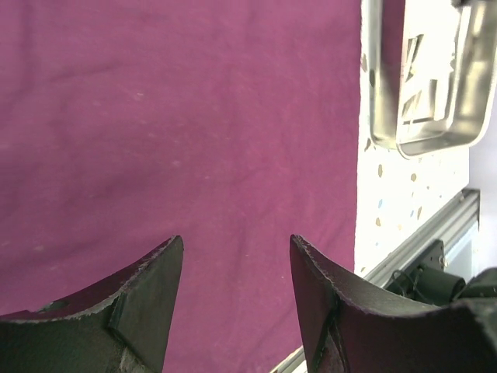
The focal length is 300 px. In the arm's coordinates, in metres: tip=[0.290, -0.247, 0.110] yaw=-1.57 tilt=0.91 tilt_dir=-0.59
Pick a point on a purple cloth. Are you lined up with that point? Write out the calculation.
Purple cloth: pixel (196, 120)
Spot straight below the gripper: (166, 208)
Offset right in the picture: about 0.025 m
Offset up in the picture: about 0.065 m
Picture right, in the arm's axes = (cos(yaw), sin(yaw)) = (cos(-1.57), sin(-1.57)) = (0.001, -1.000)
Picture up, in the arm's axes = (-sin(yaw), cos(yaw)) = (1.000, 0.001)
Move = offset right * picture right + offset up * picture up = 0.025 * (0.001, -1.000) + 0.065 * (1.000, 0.001) = (0.065, -0.025) m
Goal = tip + move = (0.290, -0.247) + (0.065, -0.025) = (0.355, -0.272) m
Length of the move = sqrt(0.065^2 + (-0.025)^2) = 0.070 m
Lined up (within 0.02 m)? 0.070 >= 0.02, so no
